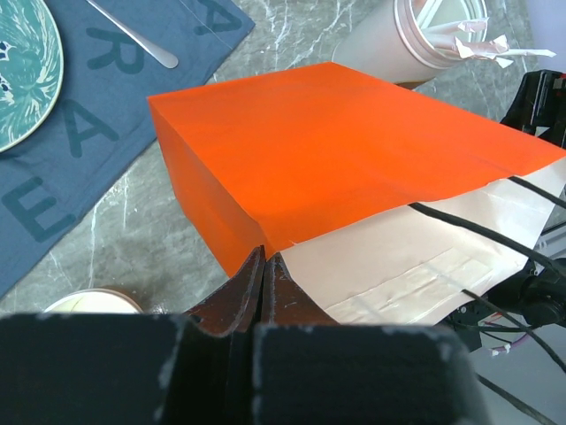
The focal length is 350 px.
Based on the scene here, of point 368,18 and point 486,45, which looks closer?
point 486,45

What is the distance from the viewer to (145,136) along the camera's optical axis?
1.251 feet

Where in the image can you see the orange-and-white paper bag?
[354, 150]

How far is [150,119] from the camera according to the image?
383 millimetres

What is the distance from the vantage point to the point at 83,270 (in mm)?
359

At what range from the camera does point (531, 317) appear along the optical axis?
46.5cm

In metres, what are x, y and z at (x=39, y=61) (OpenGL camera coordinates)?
(-0.238, 0.150, -0.336)

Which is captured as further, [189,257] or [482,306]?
[482,306]

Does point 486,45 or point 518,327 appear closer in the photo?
point 486,45

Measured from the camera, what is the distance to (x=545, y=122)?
326mm

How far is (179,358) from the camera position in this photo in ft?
0.12

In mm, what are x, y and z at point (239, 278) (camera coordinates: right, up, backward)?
(-13, -20, -106)

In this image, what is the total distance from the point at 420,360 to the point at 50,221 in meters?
0.40

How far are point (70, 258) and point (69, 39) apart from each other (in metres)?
0.23

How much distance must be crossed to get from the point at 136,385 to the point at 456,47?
35.8 cm

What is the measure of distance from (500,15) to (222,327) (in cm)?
75.3

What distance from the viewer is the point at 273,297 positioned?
3.58 inches

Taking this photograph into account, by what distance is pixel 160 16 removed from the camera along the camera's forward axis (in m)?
0.39
